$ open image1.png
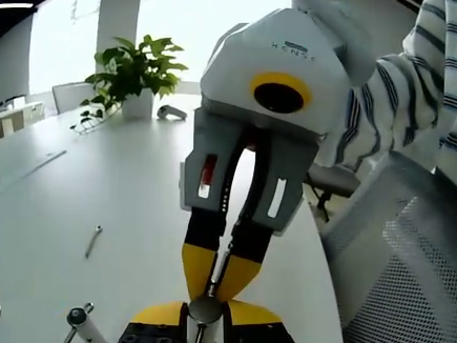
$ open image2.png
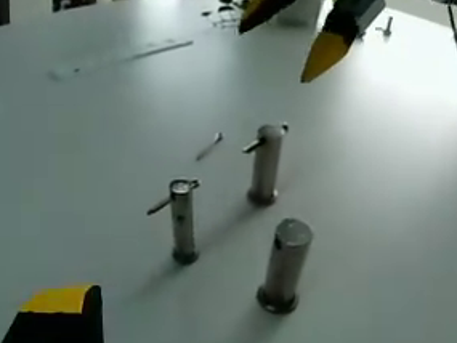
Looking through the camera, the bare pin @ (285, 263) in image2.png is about 0.173 m away.
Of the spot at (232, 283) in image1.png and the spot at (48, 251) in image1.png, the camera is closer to the spot at (232, 283) in image1.png.
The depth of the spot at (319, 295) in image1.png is 0.193 m.
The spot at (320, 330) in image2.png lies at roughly 0.189 m from the camera.
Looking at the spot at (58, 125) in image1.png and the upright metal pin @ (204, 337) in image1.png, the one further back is the spot at (58, 125) in image1.png.
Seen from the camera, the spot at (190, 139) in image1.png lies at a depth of 0.621 m.
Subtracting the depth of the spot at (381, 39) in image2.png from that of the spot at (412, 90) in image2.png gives -0.335 m.
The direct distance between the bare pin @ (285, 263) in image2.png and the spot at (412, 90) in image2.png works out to 0.519 m.
